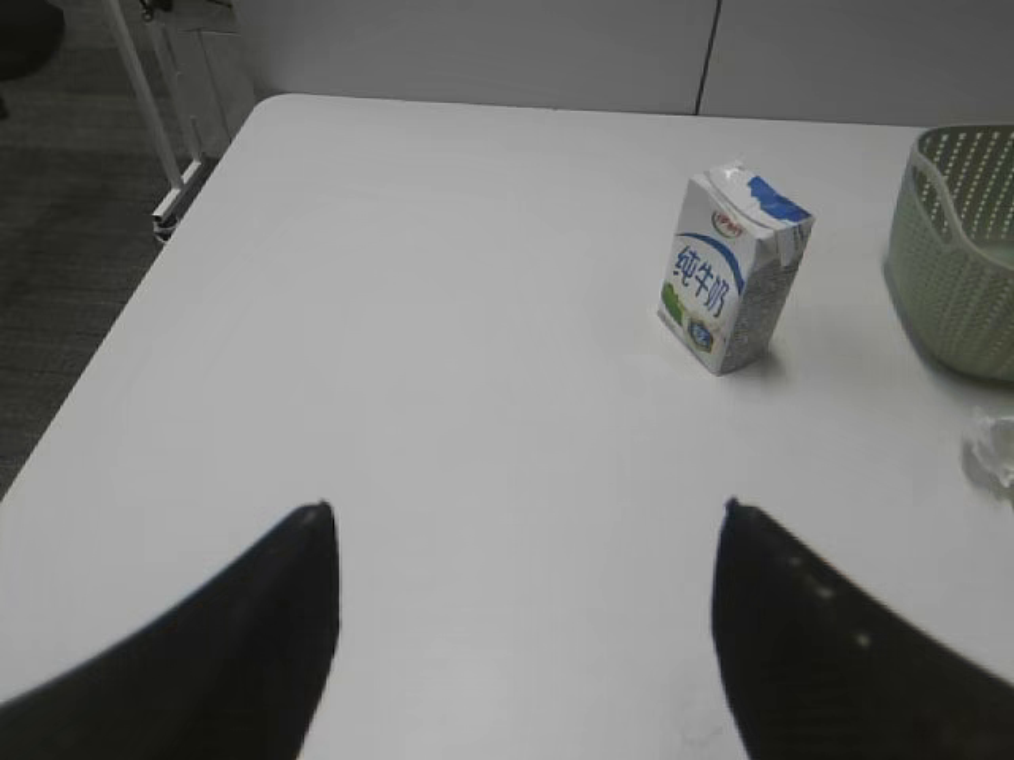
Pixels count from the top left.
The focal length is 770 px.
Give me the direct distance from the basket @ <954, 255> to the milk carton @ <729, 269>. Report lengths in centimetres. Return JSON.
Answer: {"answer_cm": 12.4}
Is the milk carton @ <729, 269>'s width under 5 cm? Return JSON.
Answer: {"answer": false}
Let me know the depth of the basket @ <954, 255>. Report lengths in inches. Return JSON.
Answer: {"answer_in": 17.1}
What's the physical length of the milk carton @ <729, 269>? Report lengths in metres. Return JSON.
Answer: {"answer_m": 0.116}
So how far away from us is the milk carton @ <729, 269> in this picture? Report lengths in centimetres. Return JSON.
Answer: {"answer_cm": 43.6}
